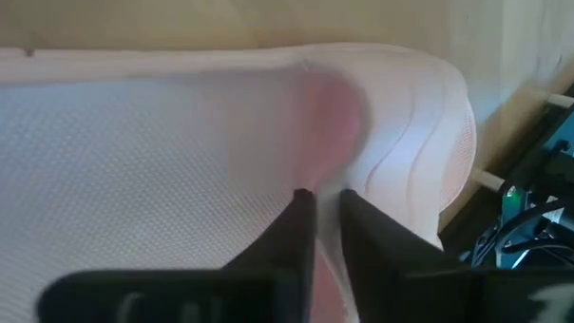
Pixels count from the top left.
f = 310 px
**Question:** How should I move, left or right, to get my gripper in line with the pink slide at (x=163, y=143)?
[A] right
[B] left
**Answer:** B

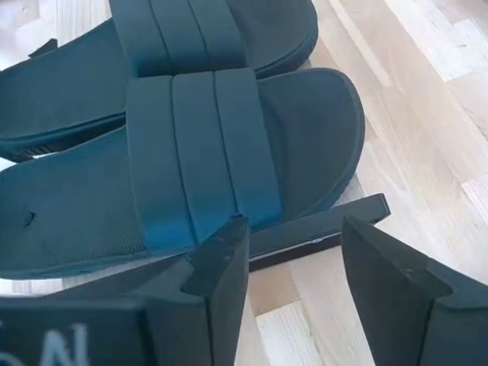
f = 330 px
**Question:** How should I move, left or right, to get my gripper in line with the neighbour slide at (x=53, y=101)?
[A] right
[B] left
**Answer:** B

